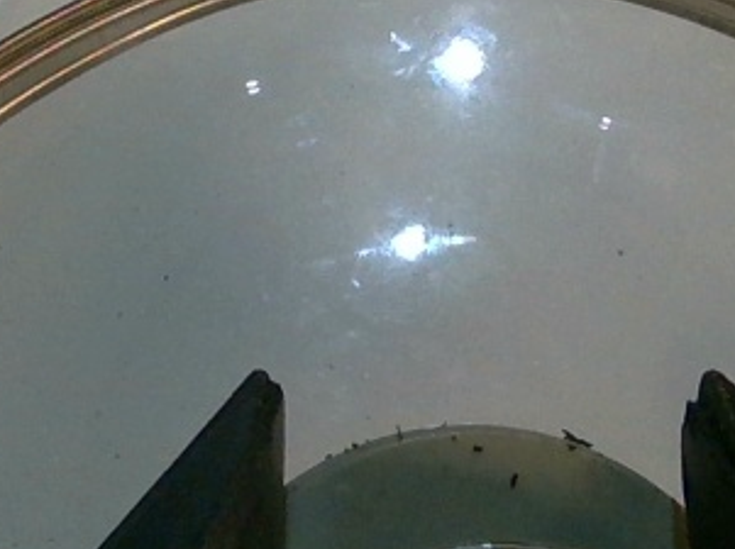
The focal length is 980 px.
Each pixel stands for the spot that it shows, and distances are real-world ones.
Quick check: how far is the point at (728, 35) from the point at (101, 169)? Tell me briefly. Around 4.2 inches, point to point.
Quick check: how far is the point at (291, 59) from the point at (76, 84)? Tell me briefly. Around 1.4 inches, point to point.
Quick check: how far is the point at (448, 440) from the point at (64, 96)? Tell me briefly. Around 3.7 inches, point to point.
Taking the point at (457, 542) as the closer one, how much farther is the point at (728, 35)? Tell me briefly. That's about 2.7 inches.
Work out how far the point at (448, 440) is from the camera's viewpoint. Tell me briefly. 3.8 inches from the camera.
Estimate the distance between the camera and the point at (76, 84). Tell me briefly. 6.2 inches from the camera.
